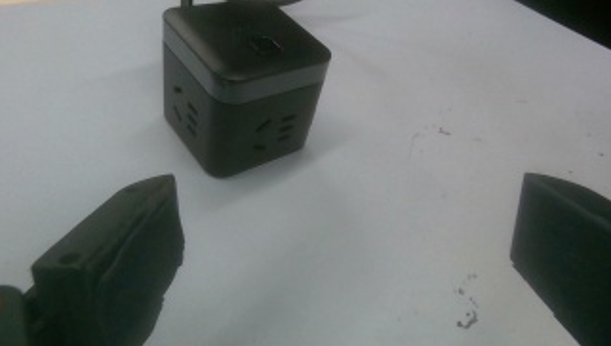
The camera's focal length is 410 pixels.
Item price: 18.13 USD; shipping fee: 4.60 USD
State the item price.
18.13 USD

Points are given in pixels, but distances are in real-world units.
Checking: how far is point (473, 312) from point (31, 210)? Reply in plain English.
Point (473, 312) and point (31, 210) sit about 187 millimetres from each other.

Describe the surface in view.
It is a flat, pale white or light grey surface with a few small dark scuff marks.

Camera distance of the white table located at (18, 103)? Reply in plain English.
From the lens, the white table located at (18, 103) is about 202 millimetres away.

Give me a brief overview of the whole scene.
A black cube-shaped power strip with a grey band sits on a pale, slightly scuffed surface near the top of the view. Two dark gripper fingers reach in from the lower left and the right, with open space between them.

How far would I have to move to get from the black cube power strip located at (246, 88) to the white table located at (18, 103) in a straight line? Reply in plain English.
The distance separating the black cube power strip located at (246, 88) and the white table located at (18, 103) is roughly 124 millimetres.

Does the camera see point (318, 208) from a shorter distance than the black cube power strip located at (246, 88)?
no

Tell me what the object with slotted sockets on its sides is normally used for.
It is normally used to supply mains power to several plugged-in electrical devices.

